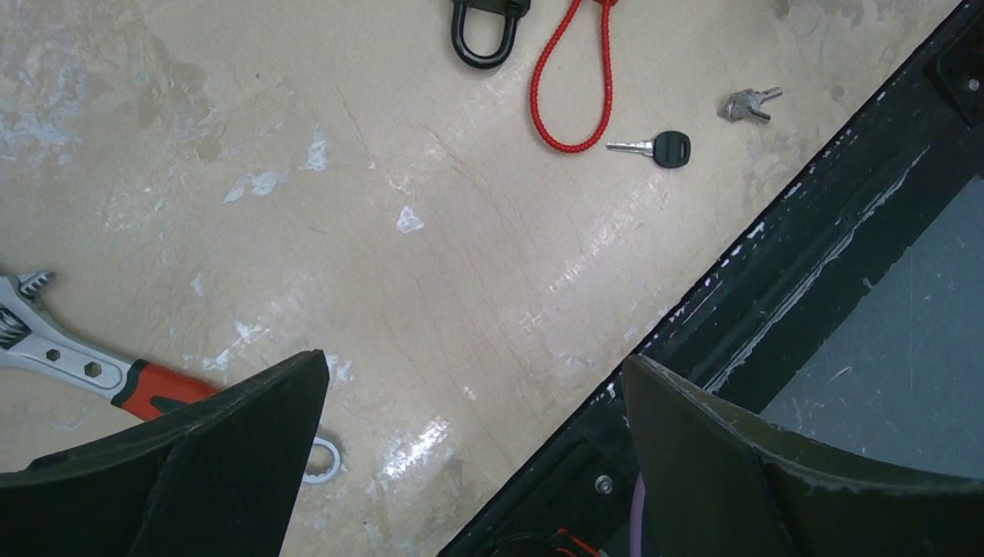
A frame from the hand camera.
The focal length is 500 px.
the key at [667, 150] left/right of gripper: right
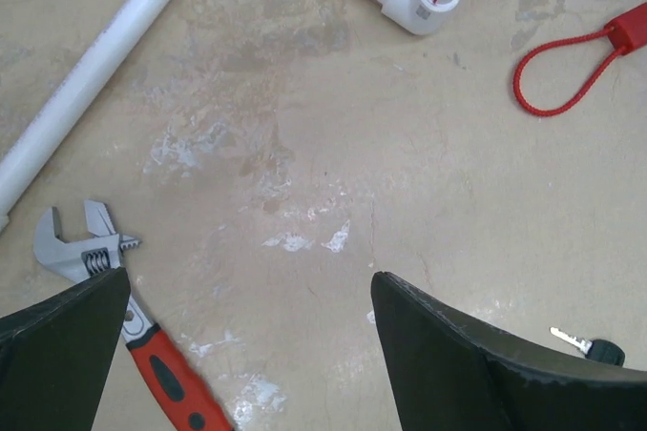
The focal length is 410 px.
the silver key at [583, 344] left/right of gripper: right
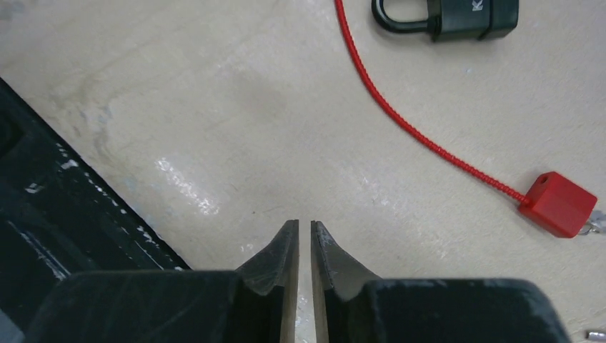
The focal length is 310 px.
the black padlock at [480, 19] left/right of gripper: right
